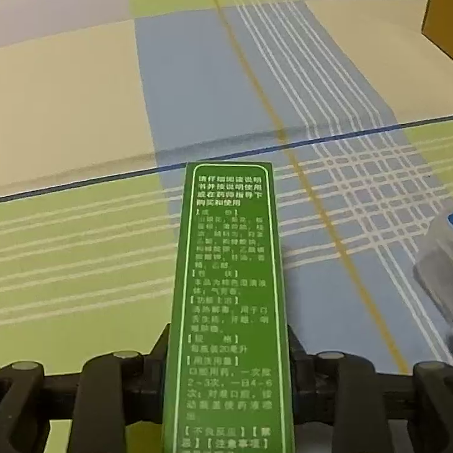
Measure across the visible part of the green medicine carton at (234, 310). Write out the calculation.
Actual size ≈ 2.9 cm
Edges: (172, 312), (284, 310)
Size in the image = √((284 - 172)² + (312 - 310)²) = 112 px
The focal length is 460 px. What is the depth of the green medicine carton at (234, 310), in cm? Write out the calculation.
Depth = focal length · actual size / size in the image = 460 · 2.9 / 112 = 11.9 cm
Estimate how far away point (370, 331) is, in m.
0.18
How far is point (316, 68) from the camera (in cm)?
30.1
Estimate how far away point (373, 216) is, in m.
0.22
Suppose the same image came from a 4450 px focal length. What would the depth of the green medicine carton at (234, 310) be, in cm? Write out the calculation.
Depth = focal length · actual size / size in the image = 4450 · 2.9 / 112 = 115.2 cm
